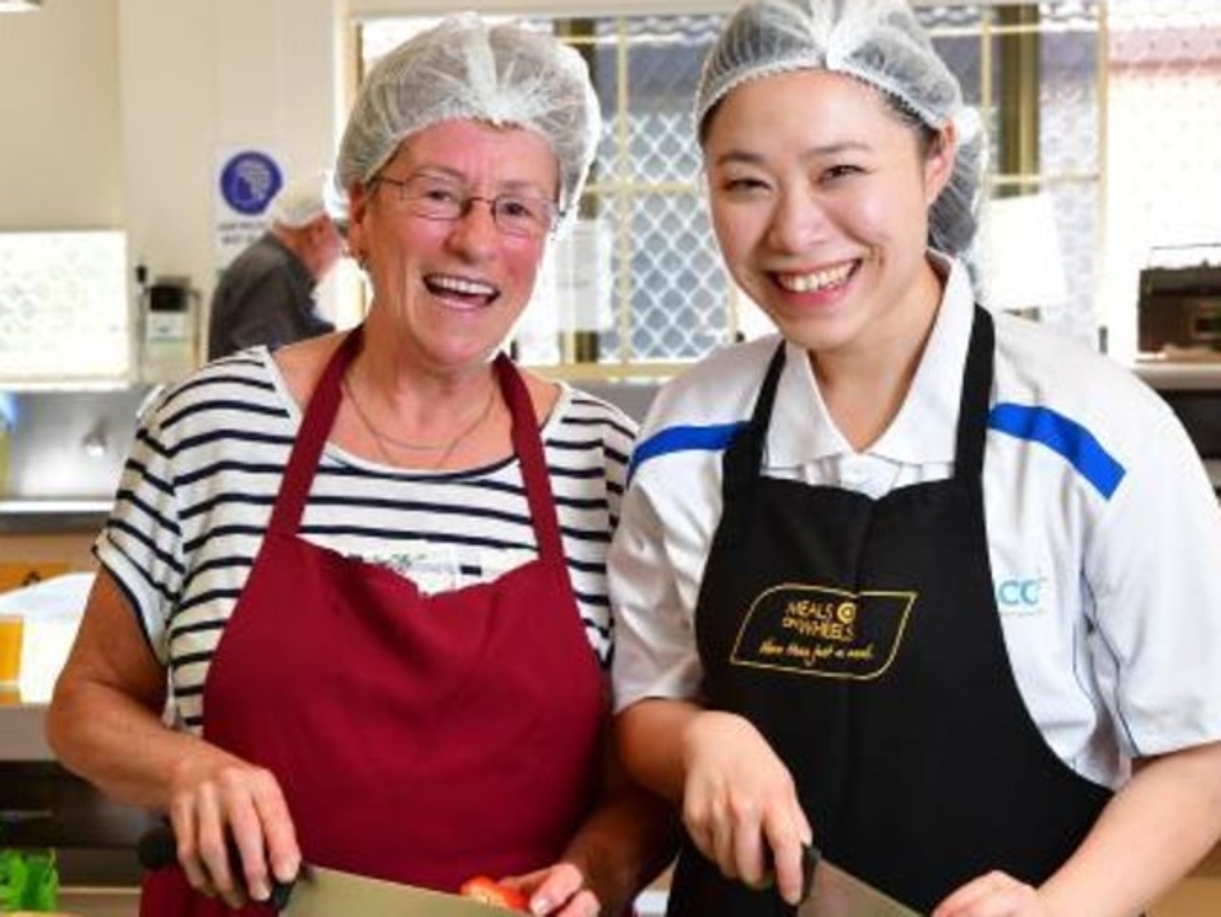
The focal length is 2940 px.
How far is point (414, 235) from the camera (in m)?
2.205
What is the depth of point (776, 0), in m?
2.057
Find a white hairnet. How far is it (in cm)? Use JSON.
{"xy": [478, 94], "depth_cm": 221.3}
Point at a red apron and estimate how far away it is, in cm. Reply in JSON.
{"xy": [406, 696], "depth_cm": 219.1}
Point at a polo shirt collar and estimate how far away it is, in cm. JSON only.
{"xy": [917, 410], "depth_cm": 205.1}
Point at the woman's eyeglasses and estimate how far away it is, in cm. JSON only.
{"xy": [461, 203], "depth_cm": 221.0}
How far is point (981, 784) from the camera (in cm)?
200.9
